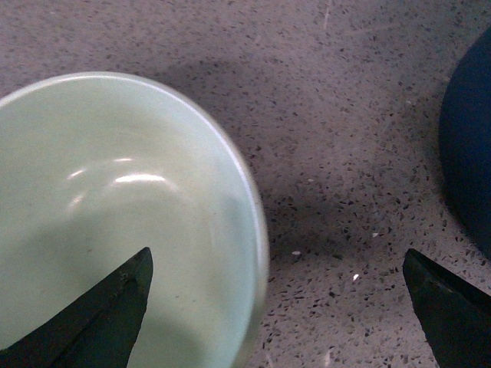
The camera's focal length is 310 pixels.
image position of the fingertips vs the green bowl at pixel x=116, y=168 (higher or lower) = lower
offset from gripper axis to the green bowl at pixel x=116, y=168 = left 7cm / up 1cm
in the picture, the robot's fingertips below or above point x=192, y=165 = below
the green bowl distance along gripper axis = 5cm
